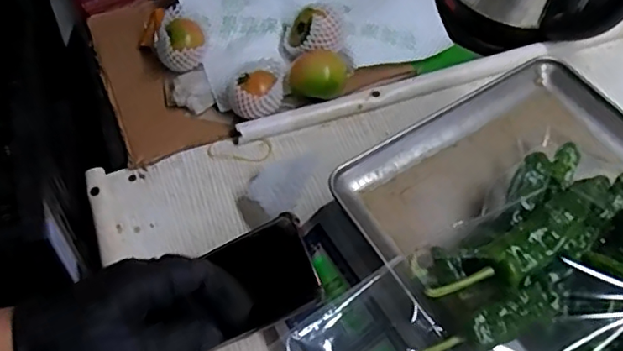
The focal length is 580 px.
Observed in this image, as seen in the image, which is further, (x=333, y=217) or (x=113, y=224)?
(x=113, y=224)

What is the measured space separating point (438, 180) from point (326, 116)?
0.193 meters

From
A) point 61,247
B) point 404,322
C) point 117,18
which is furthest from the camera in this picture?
point 117,18

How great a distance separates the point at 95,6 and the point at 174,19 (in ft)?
0.411

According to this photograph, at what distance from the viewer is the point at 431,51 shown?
0.674 metres

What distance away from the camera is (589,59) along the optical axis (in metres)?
0.667

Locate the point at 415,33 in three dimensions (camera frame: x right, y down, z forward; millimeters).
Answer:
(118, -163, 671)

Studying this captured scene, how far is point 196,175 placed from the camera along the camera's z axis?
1.927 feet

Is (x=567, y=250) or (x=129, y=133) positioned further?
(x=129, y=133)

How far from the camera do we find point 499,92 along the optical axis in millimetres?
485

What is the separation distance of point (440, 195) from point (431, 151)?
37 millimetres

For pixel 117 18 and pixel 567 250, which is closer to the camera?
pixel 567 250

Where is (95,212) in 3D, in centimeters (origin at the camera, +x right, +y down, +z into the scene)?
(-21.1, 3.7, 55.6)

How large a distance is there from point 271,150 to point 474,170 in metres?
0.230

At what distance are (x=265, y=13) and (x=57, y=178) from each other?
293 millimetres

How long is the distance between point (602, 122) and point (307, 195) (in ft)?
0.841

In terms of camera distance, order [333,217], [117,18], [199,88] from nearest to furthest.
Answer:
[333,217] < [199,88] < [117,18]

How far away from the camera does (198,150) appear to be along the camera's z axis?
600 millimetres

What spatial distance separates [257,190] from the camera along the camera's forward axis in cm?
54.6

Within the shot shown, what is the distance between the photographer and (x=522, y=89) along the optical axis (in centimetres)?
49.0

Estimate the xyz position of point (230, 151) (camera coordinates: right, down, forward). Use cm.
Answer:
(-8.5, -2.5, 60.2)

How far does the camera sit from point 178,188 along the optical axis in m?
0.578

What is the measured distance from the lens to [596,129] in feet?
1.587
